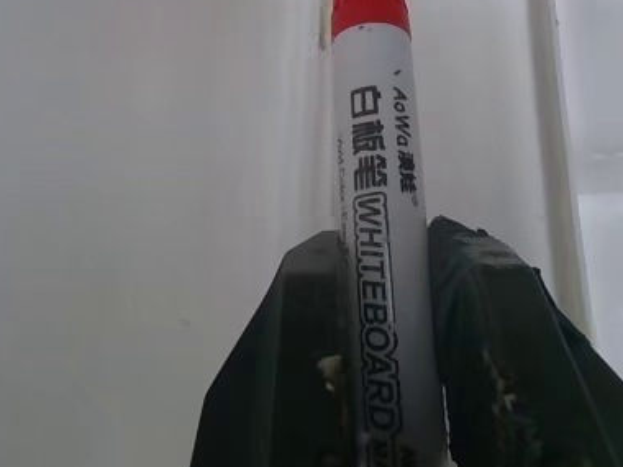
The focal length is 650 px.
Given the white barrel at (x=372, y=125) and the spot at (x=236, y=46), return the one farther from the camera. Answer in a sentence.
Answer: The spot at (x=236, y=46) is the farther one.
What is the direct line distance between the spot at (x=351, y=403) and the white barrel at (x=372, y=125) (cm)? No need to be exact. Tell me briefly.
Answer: Best guess: 4 cm.
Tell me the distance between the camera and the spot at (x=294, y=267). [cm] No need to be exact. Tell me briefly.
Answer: Somewhere near 8 cm.
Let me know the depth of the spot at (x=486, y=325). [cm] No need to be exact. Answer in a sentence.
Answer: It's 7 cm away.
